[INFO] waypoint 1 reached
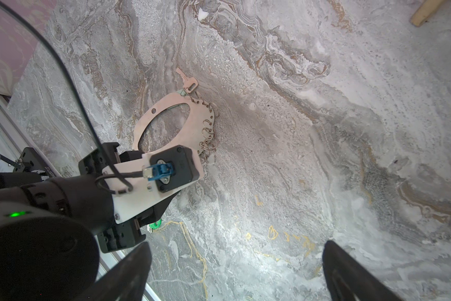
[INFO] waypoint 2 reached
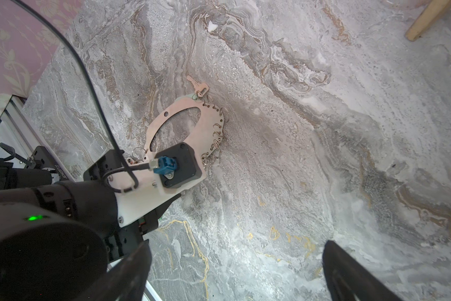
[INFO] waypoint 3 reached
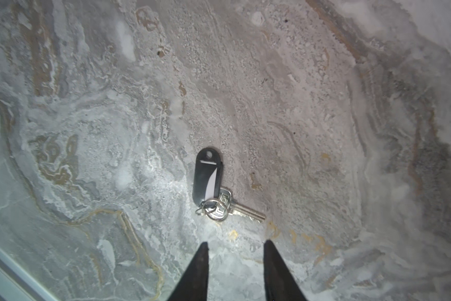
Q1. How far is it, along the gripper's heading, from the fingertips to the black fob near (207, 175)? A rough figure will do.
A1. 0.07 m

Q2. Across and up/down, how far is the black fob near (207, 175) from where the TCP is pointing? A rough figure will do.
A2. 0.02 m to the left, then 0.00 m up

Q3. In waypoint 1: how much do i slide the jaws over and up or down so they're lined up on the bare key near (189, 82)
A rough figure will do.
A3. 0.07 m to the left, then 0.05 m up

